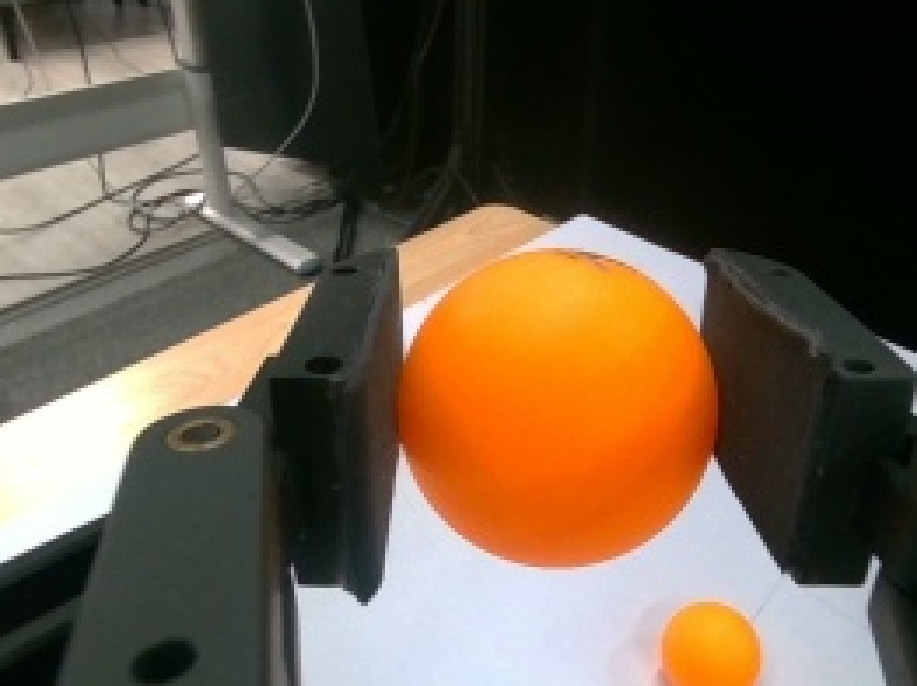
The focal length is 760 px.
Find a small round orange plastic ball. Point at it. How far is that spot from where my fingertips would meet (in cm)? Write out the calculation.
Where the fingertips would meet: pixel (536, 345), depth ~ 10.8 cm
Small round orange plastic ball: pixel (708, 645), depth ~ 29.7 cm
Ahead = object depth - fingertip depth = 29.7 - 10.8 = 18.9 cm
Right of the fingertips ~ 7.6 cm
Down from the fingertips ~ 11.0 cm
Straight-line distance = sqrt(ahead**2 + right**2 + down**2) = sqrt(18.9**2 + 7.6**2 + 11.0**2) = 23.2 cm
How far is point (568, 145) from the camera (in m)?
1.580
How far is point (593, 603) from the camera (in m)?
0.351
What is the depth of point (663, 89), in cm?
136.5
